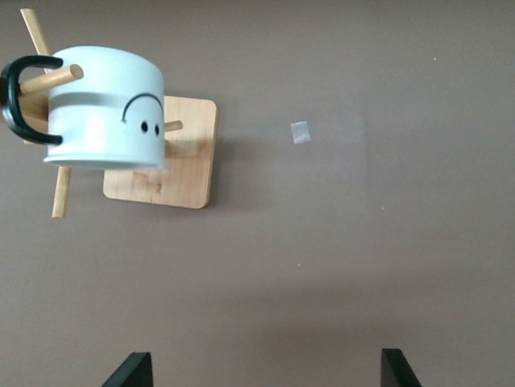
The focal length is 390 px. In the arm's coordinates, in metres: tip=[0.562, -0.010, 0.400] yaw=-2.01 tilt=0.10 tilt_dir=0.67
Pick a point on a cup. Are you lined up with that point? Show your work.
Cup: pixel (106, 108)
Spot straight below the gripper: (312, 243)
Offset right in the image ≈ -0.138 m
Offset up in the image ≈ 0.136 m
Image right, in the arm's axes = (cos(yaw), sin(yaw)) = (cos(-2.01), sin(-2.01)) = (-0.425, -0.905)
Image up, in the arm's axes = (-sin(yaw), cos(yaw)) = (0.905, -0.425)
Move = offset right × image right + offset up × image up = -0.138 × (-0.425, -0.905) + 0.136 × (0.905, -0.425) = (0.182, 0.067) m
Goal = tip + move = (0.562, -0.010) + (0.182, 0.067) = (0.744, 0.057) m
Distance to move = √(0.182² + 0.067²) = 0.194 m
Lined up (within 0.02 m)? 0.194 ≥ 0.02, so no
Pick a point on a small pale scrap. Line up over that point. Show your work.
Small pale scrap: pixel (301, 132)
Spot straight below the gripper: (312, 243)
Offset right in the image ≈ -0.014 m
Offset up in the image ≈ 0.160 m
Image right, in the arm's axes = (cos(yaw), sin(yaw)) = (cos(-2.01), sin(-2.01)) = (-0.425, -0.905)
Image up, in the arm's axes = (-sin(yaw), cos(yaw)) = (0.905, -0.425)
Move = offset right × image right + offset up × image up = -0.014 × (-0.425, -0.905) + 0.160 × (0.905, -0.425) = (0.151, -0.055) m
Goal = tip + move = (0.562, -0.010) + (0.151, -0.055) = (0.713, -0.065) m
Distance to move = √(0.151² + (-0.055)²) = 0.161 m
Lined up before moving (within 0.02 m)? 0.161 ≥ 0.02, so no
